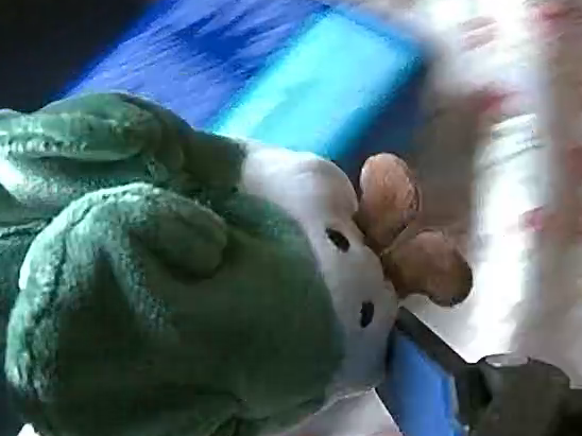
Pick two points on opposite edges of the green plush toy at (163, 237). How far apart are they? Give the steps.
Real span ≈ 5.7 cm
Endpoints: (77, 97), (281, 428)
Apparent span = √((281 − 77)² + (428 − 97)²) = 389 px
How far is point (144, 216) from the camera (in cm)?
10.3
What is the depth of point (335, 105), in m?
0.246
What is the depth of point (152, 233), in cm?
10.3
